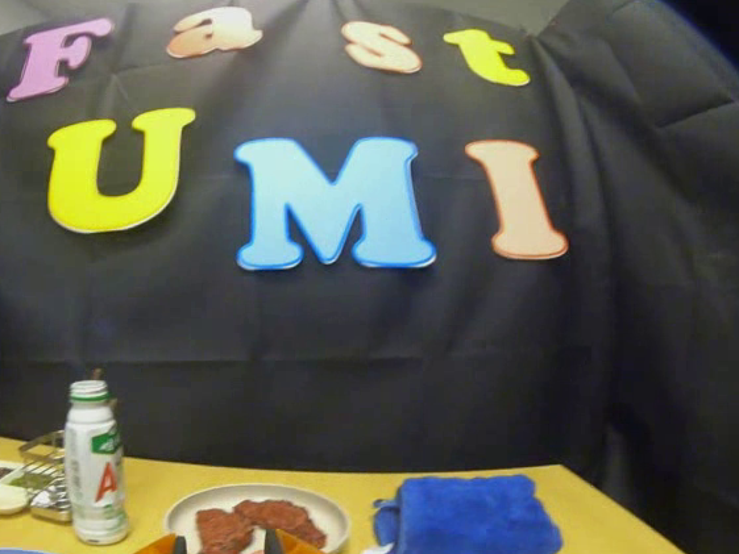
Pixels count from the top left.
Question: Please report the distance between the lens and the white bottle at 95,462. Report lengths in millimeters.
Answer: approximately 311 millimeters

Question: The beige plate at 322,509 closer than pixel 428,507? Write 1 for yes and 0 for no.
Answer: 0

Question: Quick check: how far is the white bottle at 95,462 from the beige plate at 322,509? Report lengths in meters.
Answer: approximately 0.275 meters

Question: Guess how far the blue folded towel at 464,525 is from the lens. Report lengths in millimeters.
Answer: approximately 353 millimeters

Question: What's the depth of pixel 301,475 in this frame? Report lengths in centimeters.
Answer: approximately 58.9 centimeters

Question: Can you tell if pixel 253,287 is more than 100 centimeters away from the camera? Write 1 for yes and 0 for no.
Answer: 0

